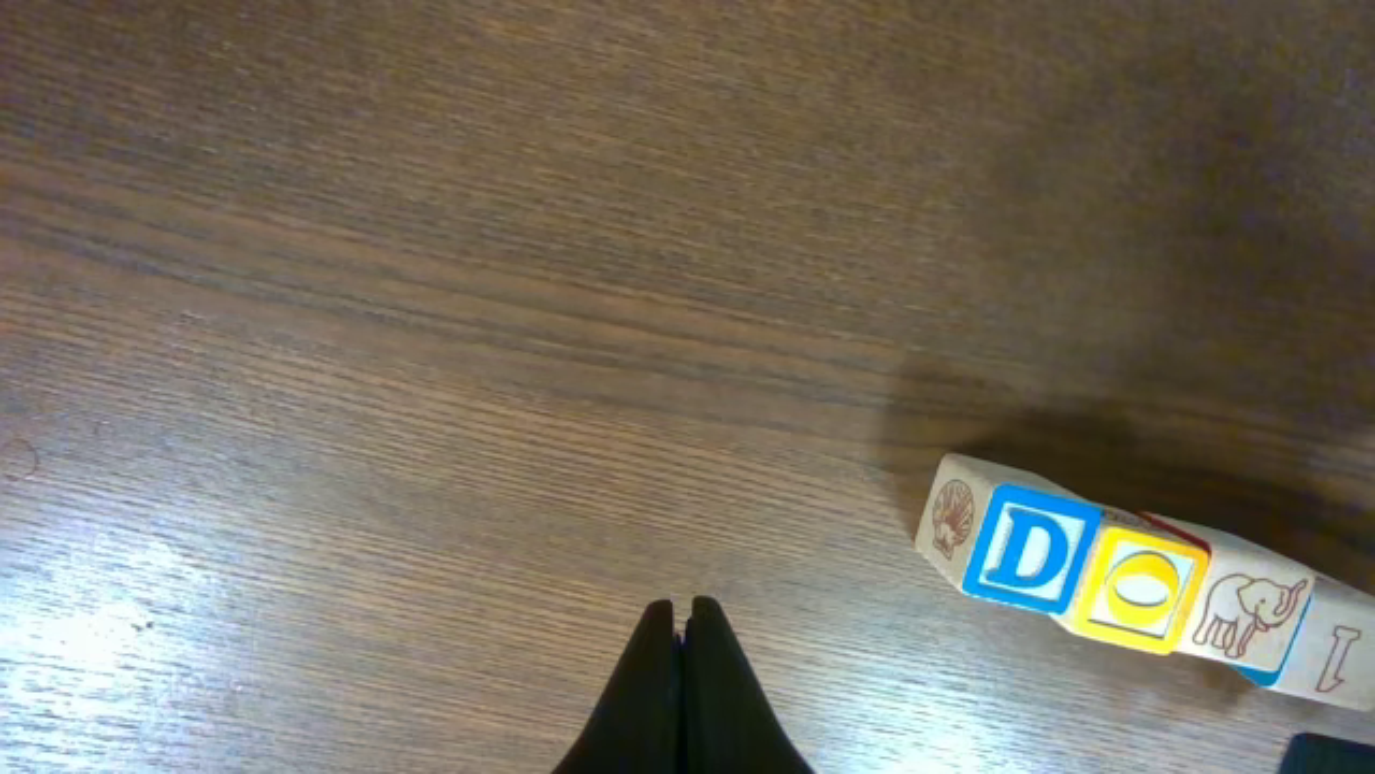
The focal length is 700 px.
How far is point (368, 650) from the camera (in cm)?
19.7
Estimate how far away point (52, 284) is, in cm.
17.7
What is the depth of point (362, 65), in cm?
17.4
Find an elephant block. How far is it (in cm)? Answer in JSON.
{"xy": [1010, 527], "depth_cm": 17.2}
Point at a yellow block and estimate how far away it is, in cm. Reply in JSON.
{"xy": [1148, 568], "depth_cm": 17.6}
